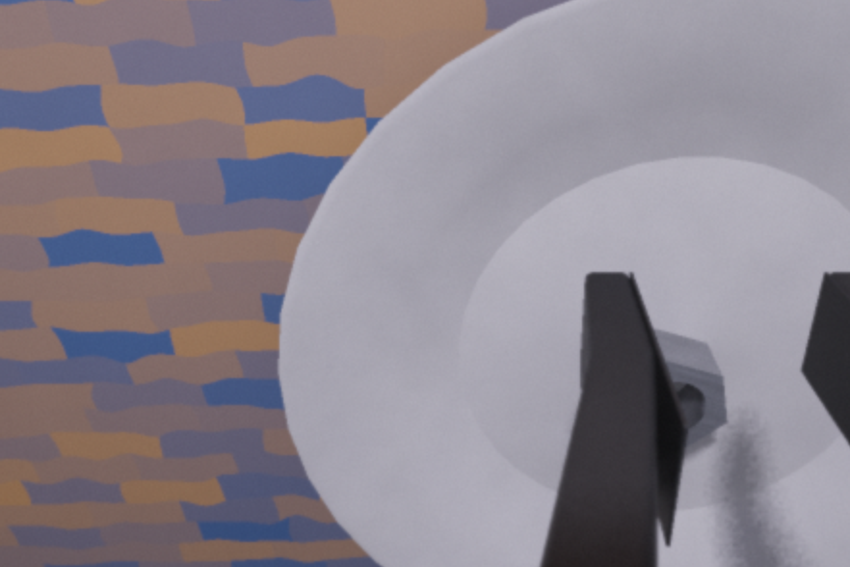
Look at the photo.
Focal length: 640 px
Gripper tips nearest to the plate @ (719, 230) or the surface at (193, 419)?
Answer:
The plate @ (719, 230)
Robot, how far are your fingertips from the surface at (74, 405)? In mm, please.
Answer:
About 223 millimeters
